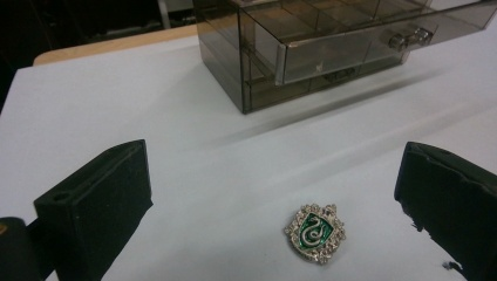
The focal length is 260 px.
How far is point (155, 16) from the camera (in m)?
1.794
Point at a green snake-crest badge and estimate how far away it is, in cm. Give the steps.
Position in the image: (314, 231)
Edge pixels: (300, 253), (335, 206)
Apparent size = √((335 − 300)² + (253 − 206)²) = 59 px
Physical size ≈ 3.8 cm
Depth = focal length × physical size / apparent size = 260 × 3.8 / 59 = 16.7 cm
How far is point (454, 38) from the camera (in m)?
0.227
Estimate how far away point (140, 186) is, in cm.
8.1
